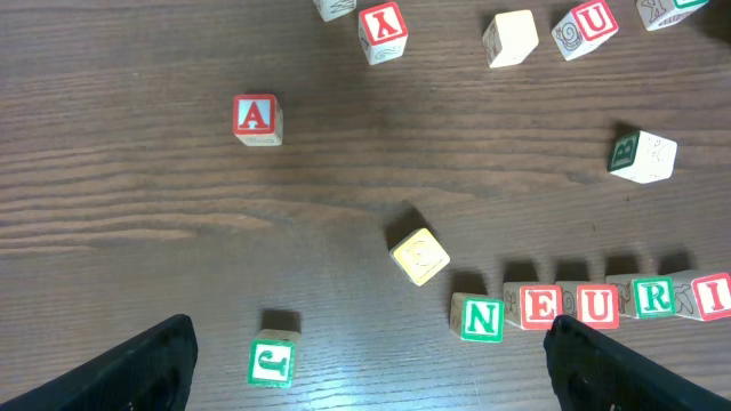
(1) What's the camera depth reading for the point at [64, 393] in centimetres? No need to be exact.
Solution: 6
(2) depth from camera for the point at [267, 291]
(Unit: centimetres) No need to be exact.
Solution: 28
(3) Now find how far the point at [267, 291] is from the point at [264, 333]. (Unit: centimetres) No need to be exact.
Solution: 3
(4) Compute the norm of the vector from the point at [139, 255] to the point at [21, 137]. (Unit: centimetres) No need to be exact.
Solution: 13
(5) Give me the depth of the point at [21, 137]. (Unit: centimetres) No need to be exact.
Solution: 29
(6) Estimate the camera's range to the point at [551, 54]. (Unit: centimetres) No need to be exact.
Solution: 31
